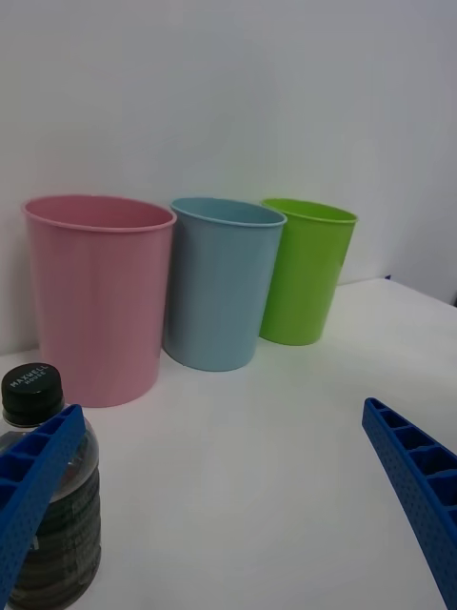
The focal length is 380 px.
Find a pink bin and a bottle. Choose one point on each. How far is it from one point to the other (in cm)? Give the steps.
Pink bin: at (100, 284), depth ≈ 37.4 cm
Bottle: at (67, 549), depth ≈ 23.6 cm
Gap across the image ≈ 17.8 cm
Depth gap = 37.4 − 23.6 = 13.8 cm
Distance = √(gap across the image² + depth gap²) = √(17.8² + 13.8²) = 22.5 cm
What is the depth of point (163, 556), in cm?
29.8
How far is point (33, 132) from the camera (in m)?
0.42
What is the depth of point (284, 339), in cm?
64.3
